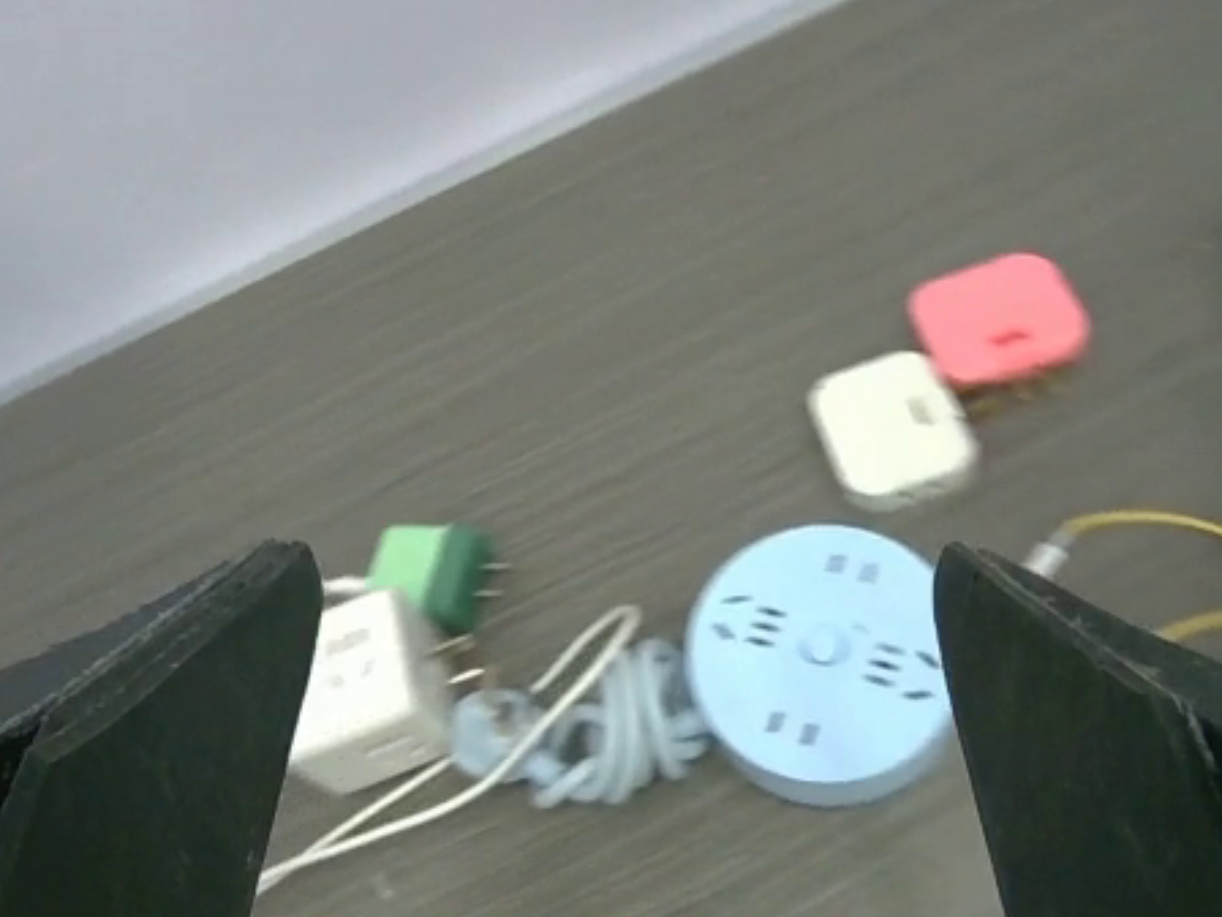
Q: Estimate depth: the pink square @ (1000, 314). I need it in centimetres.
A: Depth: 46.2 cm.
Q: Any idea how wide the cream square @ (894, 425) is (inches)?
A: Looks like 2.4 in.
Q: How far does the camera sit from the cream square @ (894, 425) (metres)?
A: I'd say 0.445 m.
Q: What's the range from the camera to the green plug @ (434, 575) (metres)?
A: Looks like 0.448 m.
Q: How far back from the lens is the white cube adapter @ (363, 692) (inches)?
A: Estimated at 15.5 in.
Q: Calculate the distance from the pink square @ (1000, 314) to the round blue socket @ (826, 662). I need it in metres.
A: About 0.179 m, straight-line.
